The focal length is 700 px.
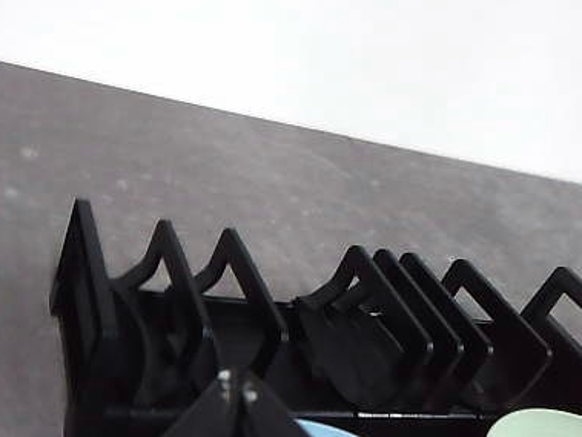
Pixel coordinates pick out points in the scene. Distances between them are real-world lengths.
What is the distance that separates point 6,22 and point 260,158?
29.1 cm

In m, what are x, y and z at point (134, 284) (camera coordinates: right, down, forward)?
(-0.097, 0.041, 0.425)

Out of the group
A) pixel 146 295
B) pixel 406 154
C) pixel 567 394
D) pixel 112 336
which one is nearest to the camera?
pixel 112 336

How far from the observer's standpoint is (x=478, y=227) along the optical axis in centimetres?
79.0

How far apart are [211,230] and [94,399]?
260 mm

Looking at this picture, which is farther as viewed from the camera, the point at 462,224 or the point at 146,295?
the point at 462,224

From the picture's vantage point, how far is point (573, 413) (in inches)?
20.56

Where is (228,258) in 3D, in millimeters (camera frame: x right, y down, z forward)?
(-39, 25, 425)

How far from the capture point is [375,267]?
46.6 cm

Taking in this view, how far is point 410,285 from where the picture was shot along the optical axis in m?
0.460

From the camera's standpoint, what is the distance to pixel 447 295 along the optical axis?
18.37 inches

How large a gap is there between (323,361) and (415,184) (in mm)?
425

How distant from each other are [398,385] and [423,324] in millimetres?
43

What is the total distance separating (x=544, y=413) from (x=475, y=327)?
0.095 m

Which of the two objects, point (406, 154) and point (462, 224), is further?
point (406, 154)

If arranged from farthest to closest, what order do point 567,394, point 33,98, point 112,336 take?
point 33,98, point 567,394, point 112,336

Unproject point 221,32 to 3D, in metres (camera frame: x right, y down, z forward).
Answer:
(-0.078, -0.208, 0.790)

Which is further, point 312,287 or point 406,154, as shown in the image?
point 406,154

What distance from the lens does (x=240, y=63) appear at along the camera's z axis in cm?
81.7

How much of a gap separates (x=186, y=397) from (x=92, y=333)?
0.066m

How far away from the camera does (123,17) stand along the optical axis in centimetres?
74.1

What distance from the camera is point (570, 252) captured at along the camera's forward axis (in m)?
0.825

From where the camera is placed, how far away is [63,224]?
0.507m
